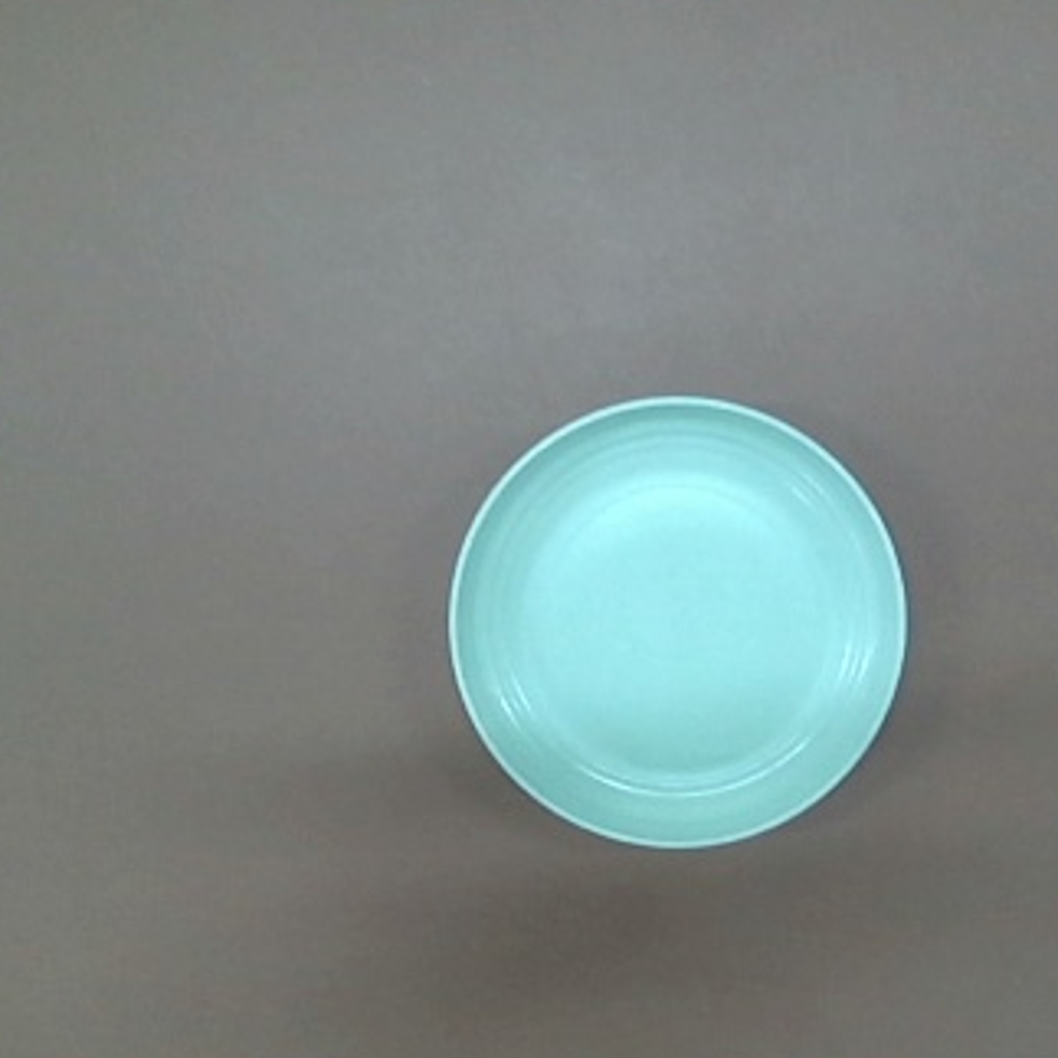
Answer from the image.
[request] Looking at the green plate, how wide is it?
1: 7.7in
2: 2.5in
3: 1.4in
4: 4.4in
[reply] 1: 7.7in
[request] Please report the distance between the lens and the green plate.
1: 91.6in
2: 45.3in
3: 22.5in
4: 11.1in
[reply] 3: 22.5in
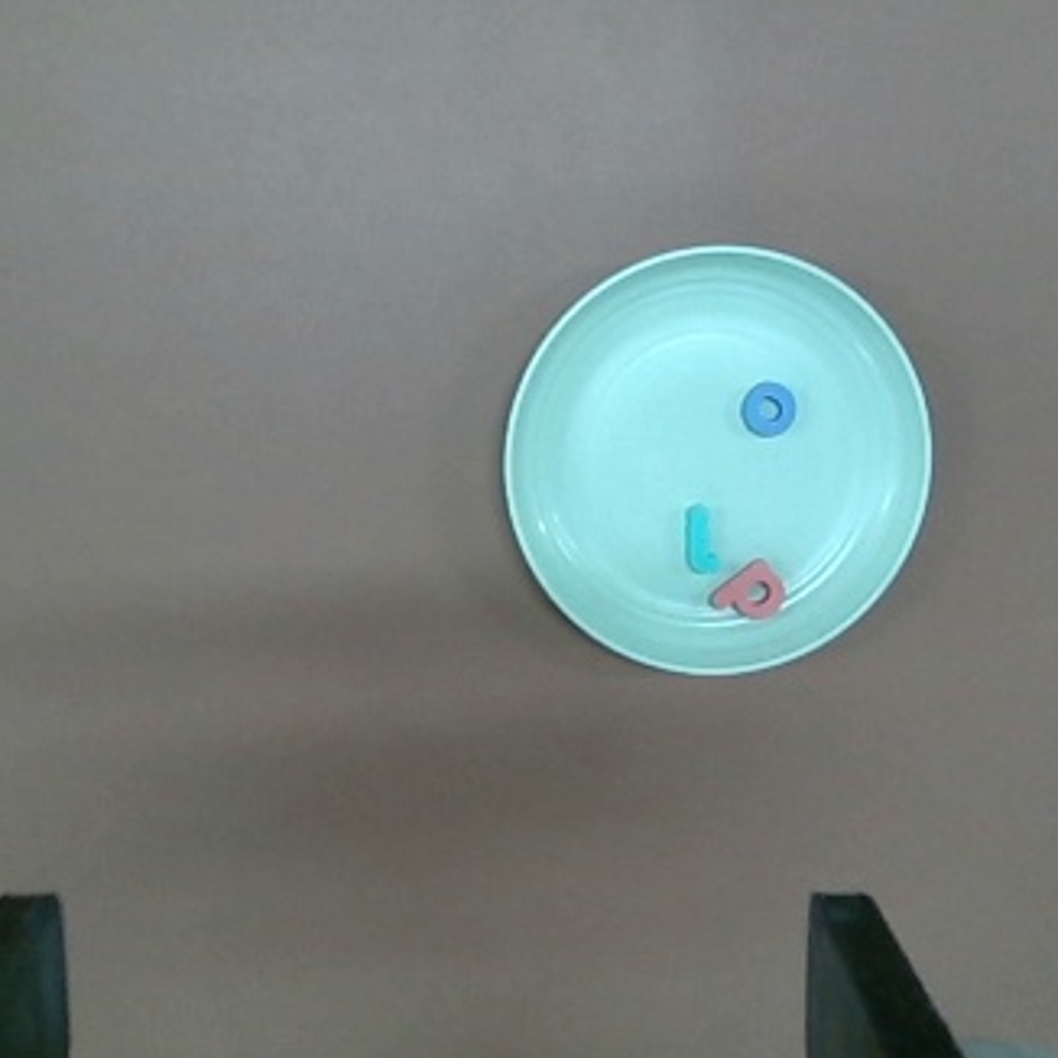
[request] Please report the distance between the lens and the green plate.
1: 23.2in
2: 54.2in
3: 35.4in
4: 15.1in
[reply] 1: 23.2in
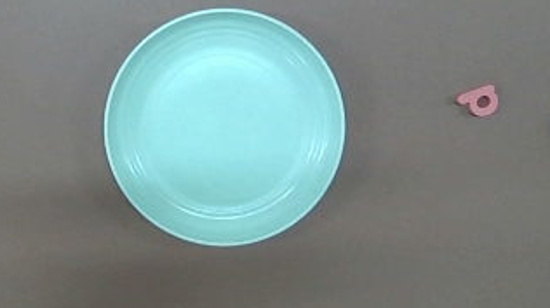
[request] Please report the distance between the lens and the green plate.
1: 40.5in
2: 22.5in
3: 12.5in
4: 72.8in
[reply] 2: 22.5in
